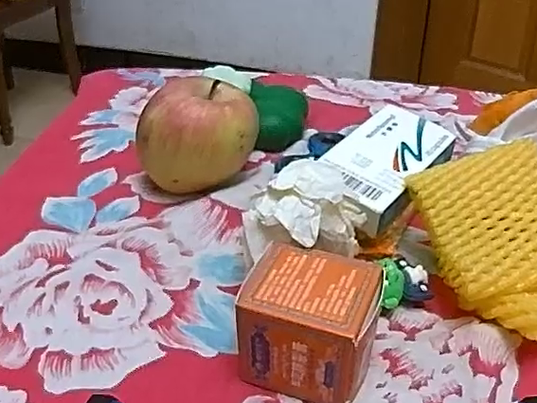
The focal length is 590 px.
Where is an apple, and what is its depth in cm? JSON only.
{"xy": [197, 126], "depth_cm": 31.9}
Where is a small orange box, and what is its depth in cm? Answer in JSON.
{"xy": [308, 310], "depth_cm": 21.6}
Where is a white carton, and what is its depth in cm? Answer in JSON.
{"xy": [392, 143], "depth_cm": 33.0}
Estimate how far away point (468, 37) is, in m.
1.74
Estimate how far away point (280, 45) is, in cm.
170.7
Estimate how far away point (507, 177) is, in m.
0.29
